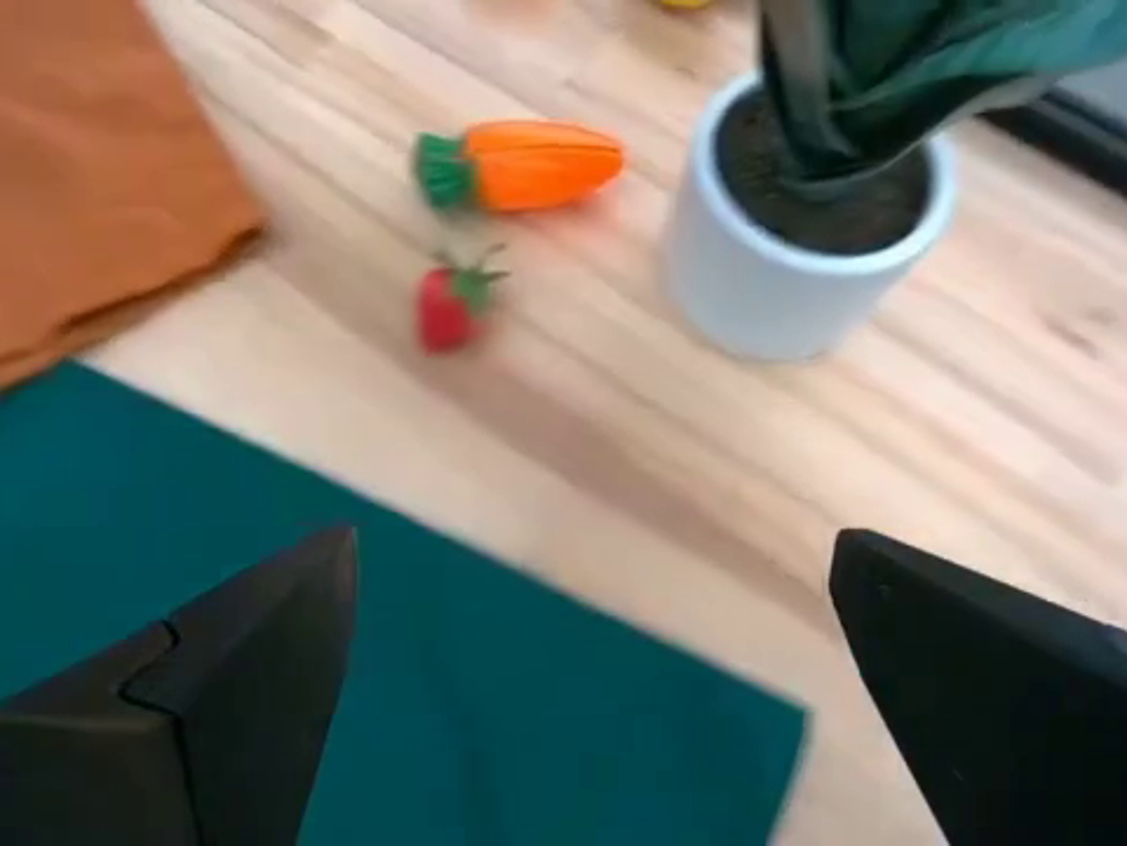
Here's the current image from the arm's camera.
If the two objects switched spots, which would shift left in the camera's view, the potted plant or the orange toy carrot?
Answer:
The potted plant
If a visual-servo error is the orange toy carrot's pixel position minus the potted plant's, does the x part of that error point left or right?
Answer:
Left
